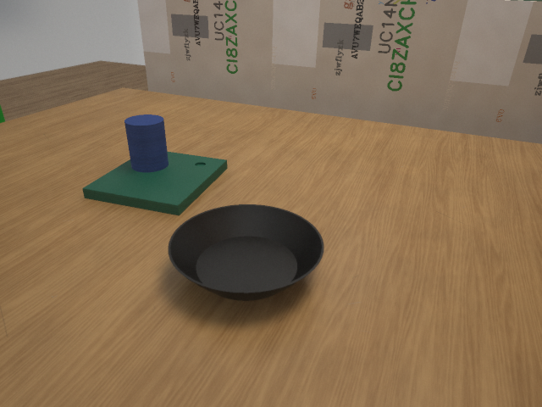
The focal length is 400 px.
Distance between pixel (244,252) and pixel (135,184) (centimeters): 18.8
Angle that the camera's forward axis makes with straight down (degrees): 62
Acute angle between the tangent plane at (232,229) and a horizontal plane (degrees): 49
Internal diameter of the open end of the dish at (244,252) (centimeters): 13.2
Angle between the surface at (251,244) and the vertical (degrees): 90
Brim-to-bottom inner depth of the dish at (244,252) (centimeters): 2.5
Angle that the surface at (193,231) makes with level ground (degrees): 52
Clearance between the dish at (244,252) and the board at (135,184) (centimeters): 5.8
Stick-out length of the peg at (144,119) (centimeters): 6.2
